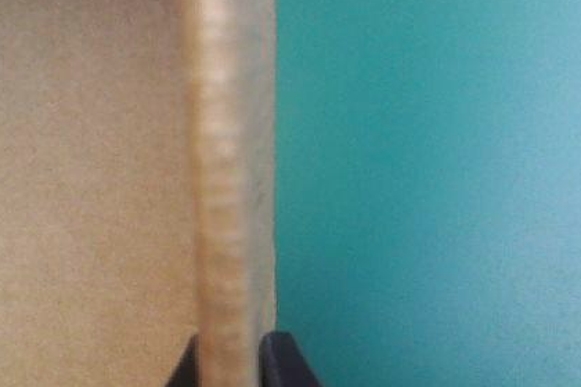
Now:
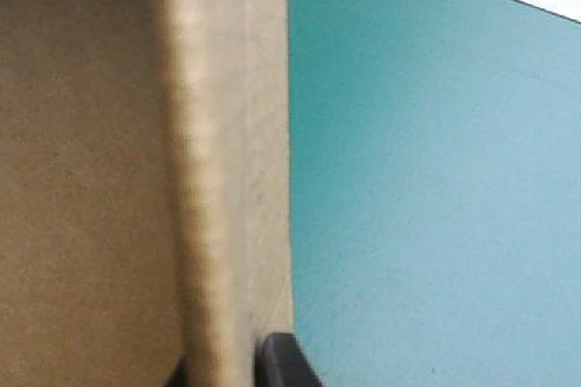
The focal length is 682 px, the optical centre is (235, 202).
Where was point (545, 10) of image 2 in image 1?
out of view
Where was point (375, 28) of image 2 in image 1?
out of view
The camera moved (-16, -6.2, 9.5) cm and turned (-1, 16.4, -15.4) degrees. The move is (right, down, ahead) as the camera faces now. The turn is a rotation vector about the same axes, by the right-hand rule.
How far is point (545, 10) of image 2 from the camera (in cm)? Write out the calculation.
In image 1: out of view, so can't triangulate
Depth: about 44.5 cm
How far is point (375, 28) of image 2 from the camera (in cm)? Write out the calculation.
In image 1: out of view, so can't triangulate
Depth: about 44.9 cm
